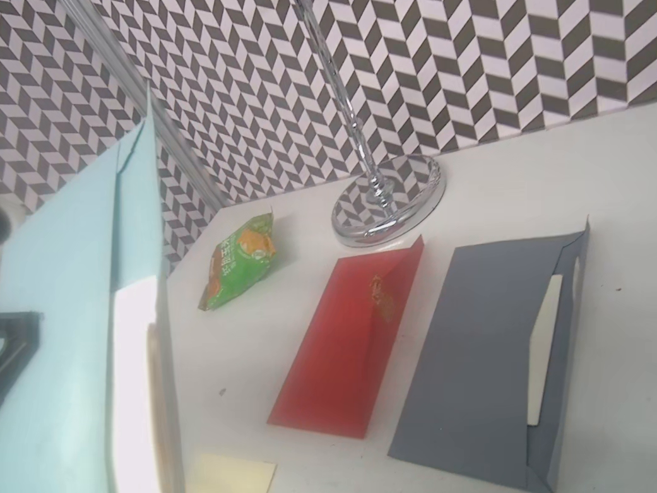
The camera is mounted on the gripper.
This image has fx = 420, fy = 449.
How far from the camera would you say the spot at pixel column 293, row 307 is?
51.1 centimeters
Give an estimate of the distance between the spot at pixel column 293, row 307 and the spot at pixel column 402, row 88.
29.6 centimeters
The spot at pixel column 402, row 88 and the spot at pixel column 531, row 212: which one is nearer to the camera?
The spot at pixel column 531, row 212
Depth of the spot at pixel column 291, row 60 from the viewer?
62.7 centimeters
Estimate the true distance between the spot at pixel column 291, row 60 and the spot at pixel column 510, row 1.
26.1 centimeters
Estimate the distance between the camera and the spot at pixel column 510, row 1.
50.3 centimeters
